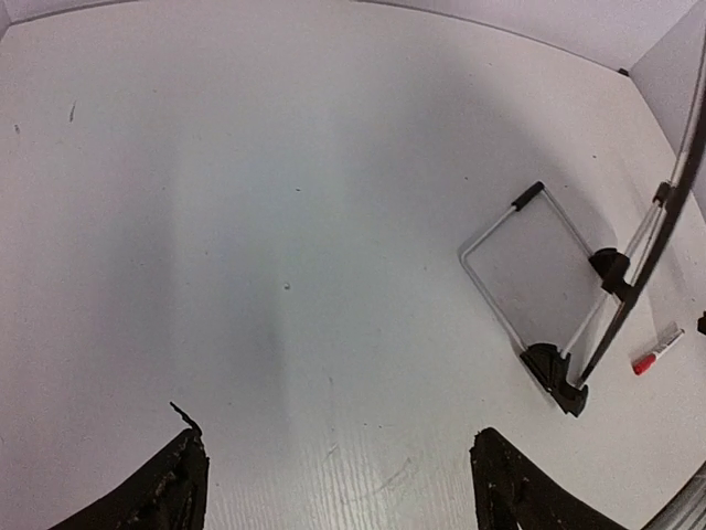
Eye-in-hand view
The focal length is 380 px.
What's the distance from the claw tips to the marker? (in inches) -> 16.0 in
